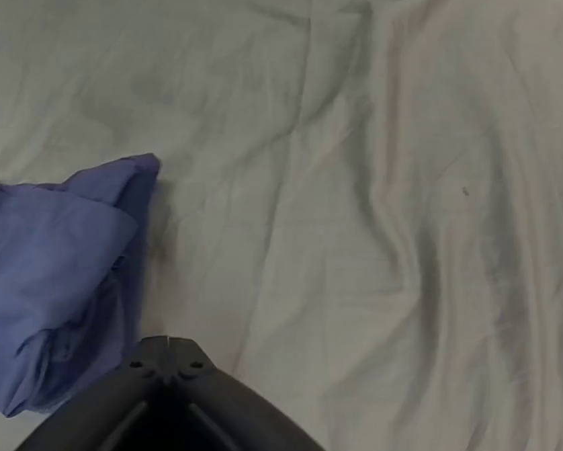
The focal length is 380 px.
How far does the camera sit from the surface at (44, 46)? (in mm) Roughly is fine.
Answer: Somewhere near 386 mm.
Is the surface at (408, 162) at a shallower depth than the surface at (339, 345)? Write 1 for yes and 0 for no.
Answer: 0
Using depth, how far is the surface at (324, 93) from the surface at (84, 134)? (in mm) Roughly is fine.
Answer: Approximately 211 mm.
